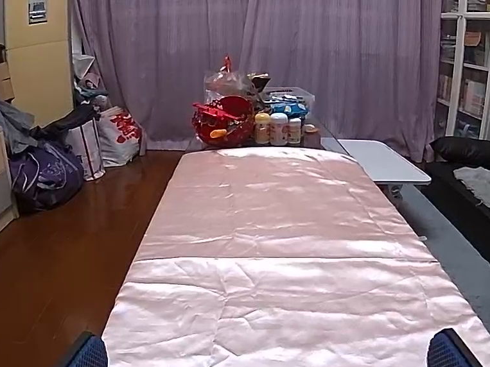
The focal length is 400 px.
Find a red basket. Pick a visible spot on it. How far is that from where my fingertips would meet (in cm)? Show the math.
Where the fingertips would meet: at (269, 326), depth ≈ 13.1 cm
Red basket: at (238, 129), depth ≈ 127.0 cm
Forward = object depth - fingertip depth = 127.0 - 13.1 = 113.9 cm
Right of the fingertips ≈ -10.3 cm
Down from the fingertips ≈ -34.1 cm
Distance = sqrt(forward^2 + right^2 + down^2) = sqrt(113.9^2 + (-10.3)^2 + (-34.1)^2) = 119.3 cm
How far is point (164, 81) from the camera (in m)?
2.473
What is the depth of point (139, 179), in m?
2.186
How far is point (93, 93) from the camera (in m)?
2.277
